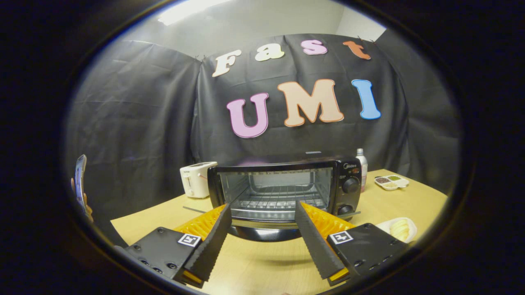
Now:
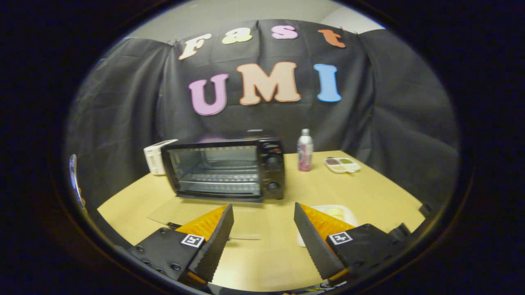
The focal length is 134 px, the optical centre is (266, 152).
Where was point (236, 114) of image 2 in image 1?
[279, 137]
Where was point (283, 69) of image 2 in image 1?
[323, 87]
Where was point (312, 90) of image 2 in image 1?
[353, 108]
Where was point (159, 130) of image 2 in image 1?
[194, 151]
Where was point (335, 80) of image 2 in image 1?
[372, 95]
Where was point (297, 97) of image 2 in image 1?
[341, 117]
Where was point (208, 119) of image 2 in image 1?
[249, 142]
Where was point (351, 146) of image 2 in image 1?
[393, 163]
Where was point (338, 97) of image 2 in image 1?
[378, 114]
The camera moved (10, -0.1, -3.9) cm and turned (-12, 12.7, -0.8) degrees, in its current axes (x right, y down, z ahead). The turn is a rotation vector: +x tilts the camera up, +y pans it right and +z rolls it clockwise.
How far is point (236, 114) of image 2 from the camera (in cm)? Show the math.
In image 1: (279, 137)
Lens distortion: too large to triangulate
Depth by eye ≈ 75.6 cm
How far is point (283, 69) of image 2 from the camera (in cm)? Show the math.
In image 1: (323, 87)
Lens distortion: too large to triangulate
Depth by eye ≈ 64.0 cm
